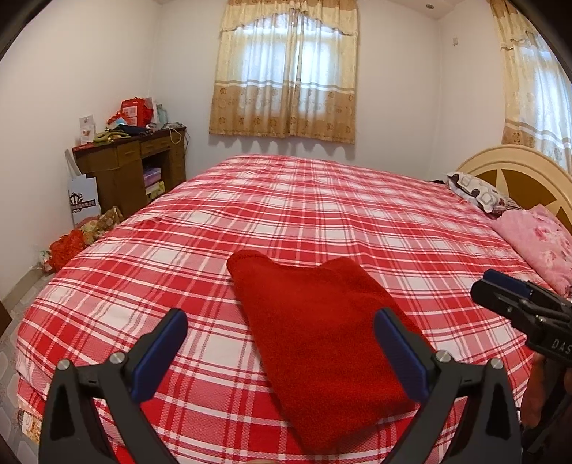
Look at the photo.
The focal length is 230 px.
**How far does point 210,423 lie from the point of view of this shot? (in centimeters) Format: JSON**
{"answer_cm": 15.2}

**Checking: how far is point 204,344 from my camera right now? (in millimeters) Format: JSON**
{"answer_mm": 237}

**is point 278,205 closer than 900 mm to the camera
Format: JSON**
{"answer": true}

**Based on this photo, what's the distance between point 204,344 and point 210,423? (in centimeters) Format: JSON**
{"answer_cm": 10.3}

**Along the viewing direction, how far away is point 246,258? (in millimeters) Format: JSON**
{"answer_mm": 336}

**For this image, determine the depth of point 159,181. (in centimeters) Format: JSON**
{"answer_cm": 194.2}

